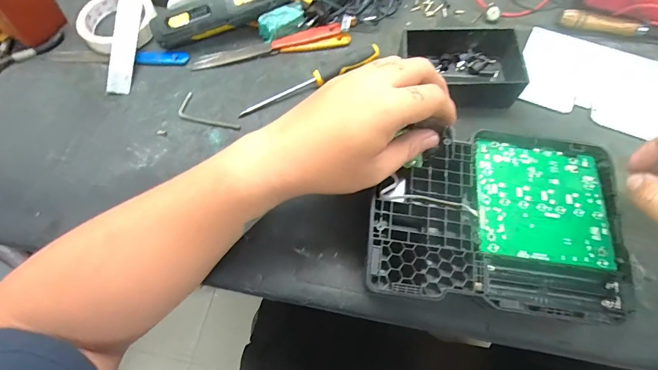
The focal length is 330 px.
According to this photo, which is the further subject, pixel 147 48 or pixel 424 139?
pixel 147 48

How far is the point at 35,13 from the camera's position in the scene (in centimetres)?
41.0

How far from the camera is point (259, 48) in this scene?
0.417m

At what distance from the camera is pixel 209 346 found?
97.6 cm

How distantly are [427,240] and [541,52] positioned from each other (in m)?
0.295

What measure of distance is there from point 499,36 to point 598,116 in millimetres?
134

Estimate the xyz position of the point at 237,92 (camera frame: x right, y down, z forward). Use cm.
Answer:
(-10.7, -10.9, 39.1)

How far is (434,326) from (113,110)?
16.66 inches

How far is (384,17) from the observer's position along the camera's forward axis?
1.384 ft

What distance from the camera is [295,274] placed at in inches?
12.19

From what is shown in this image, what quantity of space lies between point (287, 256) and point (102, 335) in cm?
15.7

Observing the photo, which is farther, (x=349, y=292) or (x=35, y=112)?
(x=35, y=112)

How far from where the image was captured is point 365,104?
22.8 cm

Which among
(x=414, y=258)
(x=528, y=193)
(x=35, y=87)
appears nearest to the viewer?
(x=414, y=258)

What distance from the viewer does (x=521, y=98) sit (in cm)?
37.3

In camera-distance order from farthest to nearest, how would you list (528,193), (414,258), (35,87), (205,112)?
(35,87), (205,112), (528,193), (414,258)

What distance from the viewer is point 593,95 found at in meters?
0.370

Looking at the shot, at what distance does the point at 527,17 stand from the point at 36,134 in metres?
0.611

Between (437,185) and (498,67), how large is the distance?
7.78 inches

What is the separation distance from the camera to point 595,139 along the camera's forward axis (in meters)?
0.349

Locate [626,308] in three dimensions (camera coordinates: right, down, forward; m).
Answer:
(0.230, 0.096, 0.258)

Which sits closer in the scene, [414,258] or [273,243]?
[414,258]

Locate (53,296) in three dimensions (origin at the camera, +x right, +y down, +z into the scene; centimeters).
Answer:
(-20.3, 8.2, 24.5)
